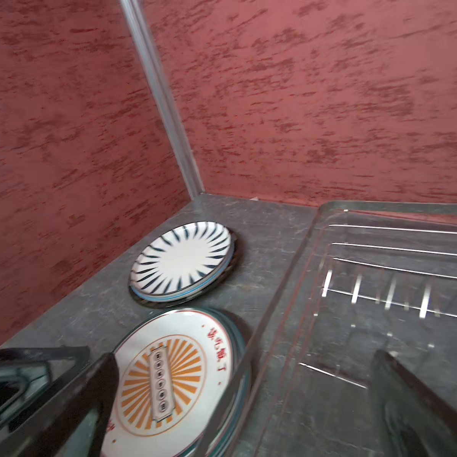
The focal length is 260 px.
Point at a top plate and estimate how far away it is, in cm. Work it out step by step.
Pixel: (184, 254)
Opposite edges: (134, 288), (229, 232)
Size in pixels = √((229 − 134)² + (288 − 232)²) = 110 px
Physical size ≈ 20.2 cm
Depth = focal length × physical size / size in pixels = 260 × 20.2 / 110 = 47.7 cm
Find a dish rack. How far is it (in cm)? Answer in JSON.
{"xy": [456, 297], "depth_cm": 32.9}
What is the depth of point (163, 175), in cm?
76.7
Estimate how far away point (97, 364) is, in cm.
8.7
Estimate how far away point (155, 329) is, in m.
0.381
